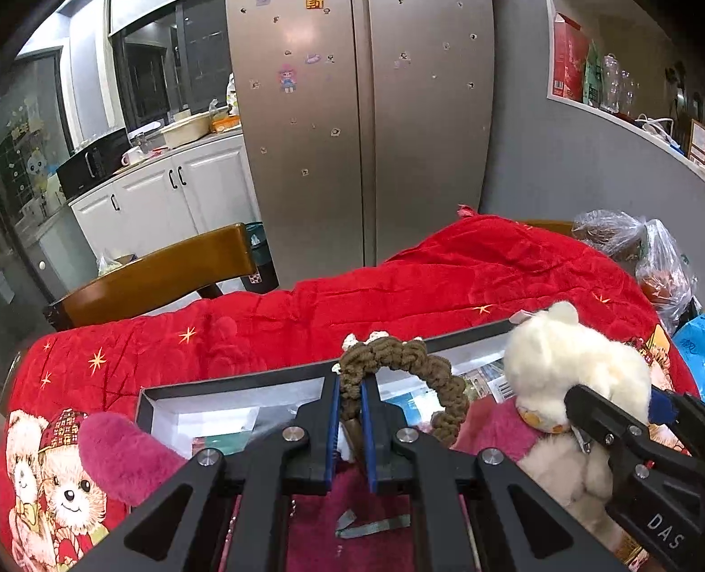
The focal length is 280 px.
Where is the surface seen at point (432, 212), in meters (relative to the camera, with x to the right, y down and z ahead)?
(0.326, -0.305, 1.075)

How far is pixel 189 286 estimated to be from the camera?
1.181ft

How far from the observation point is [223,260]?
34.4 cm

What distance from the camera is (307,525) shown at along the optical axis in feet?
0.236

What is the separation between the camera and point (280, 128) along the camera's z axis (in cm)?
78.9

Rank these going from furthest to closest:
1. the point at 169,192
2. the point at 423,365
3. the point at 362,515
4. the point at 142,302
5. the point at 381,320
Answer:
1. the point at 169,192
2. the point at 142,302
3. the point at 381,320
4. the point at 423,365
5. the point at 362,515

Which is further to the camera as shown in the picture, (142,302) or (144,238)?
(144,238)

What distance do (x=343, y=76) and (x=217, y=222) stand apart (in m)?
1.037

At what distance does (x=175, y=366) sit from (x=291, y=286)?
1055mm

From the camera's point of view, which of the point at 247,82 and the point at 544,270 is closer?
the point at 544,270

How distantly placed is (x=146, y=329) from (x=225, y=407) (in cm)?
15.5

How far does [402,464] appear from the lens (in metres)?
0.065

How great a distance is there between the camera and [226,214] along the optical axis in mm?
1363

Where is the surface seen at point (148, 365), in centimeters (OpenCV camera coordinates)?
(-18.9, 7.0, 19.7)

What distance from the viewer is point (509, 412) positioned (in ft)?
0.384

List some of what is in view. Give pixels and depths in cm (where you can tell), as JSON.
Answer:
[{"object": "red-quilted desk", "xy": [400, 288], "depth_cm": 25.4}, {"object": "brown braided yarn ring", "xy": [413, 369]}, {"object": "black-rimmed open box", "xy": [228, 388], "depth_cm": 15.0}]

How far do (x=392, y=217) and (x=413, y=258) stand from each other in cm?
82.2

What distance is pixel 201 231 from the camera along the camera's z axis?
1392mm
